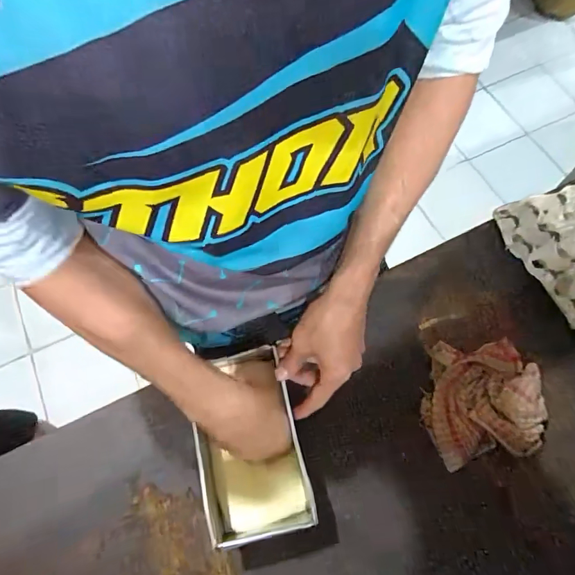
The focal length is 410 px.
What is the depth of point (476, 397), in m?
0.522
